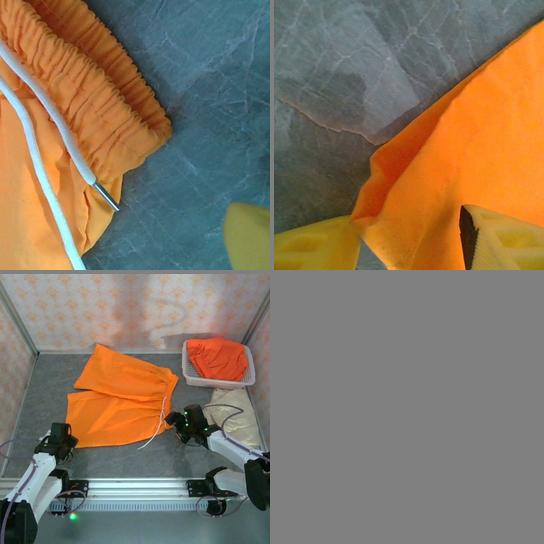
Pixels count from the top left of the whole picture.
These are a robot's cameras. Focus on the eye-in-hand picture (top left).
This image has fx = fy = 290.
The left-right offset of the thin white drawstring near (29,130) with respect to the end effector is 3.3 centimeters left.
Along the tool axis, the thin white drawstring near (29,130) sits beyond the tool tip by 5.1 centimeters.
